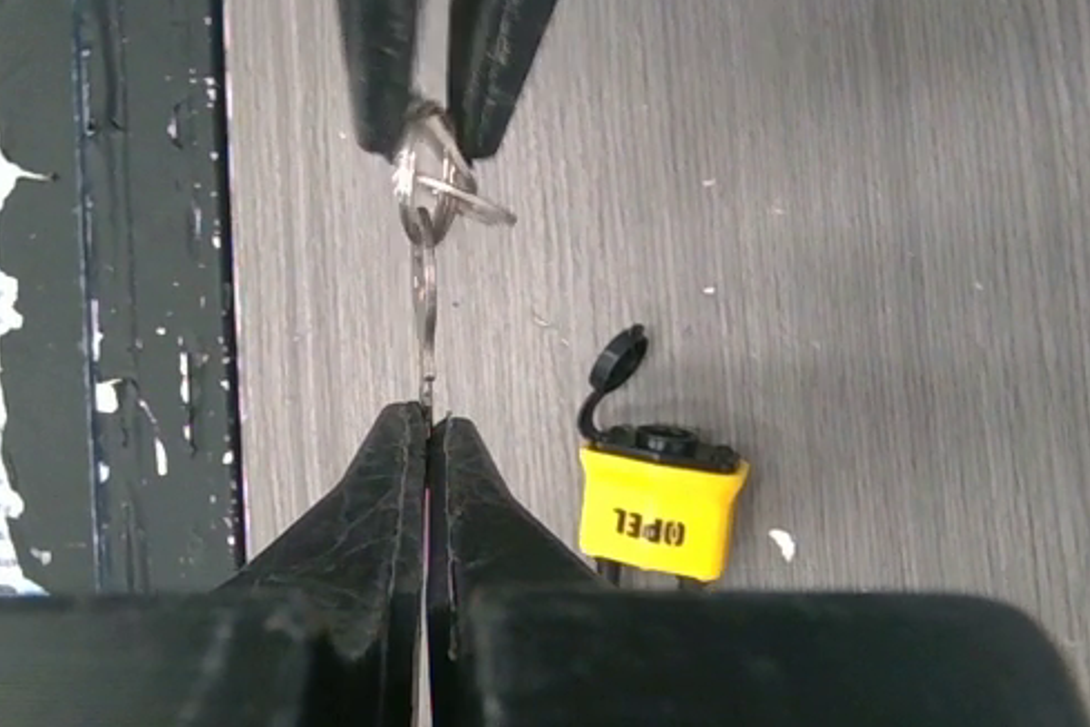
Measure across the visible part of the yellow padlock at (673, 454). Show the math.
Physical size ≈ 5.0 cm
Edge pixels: (583, 434), (746, 471)
Apparent size = sqrt((746 - 583)^2 + (471 - 434)^2) = 167 px
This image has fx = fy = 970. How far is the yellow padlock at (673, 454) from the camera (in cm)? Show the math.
Distance from the camera = focal length * physical size / apparent size = 970 * 5.0 / 167 = 29.0 cm
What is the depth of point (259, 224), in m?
0.361
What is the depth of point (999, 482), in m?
0.284
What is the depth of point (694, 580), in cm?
30.1
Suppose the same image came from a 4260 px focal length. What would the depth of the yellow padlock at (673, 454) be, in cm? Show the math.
Distance from the camera = focal length * physical size / apparent size = 4260 * 5.0 / 167 = 127.5 cm
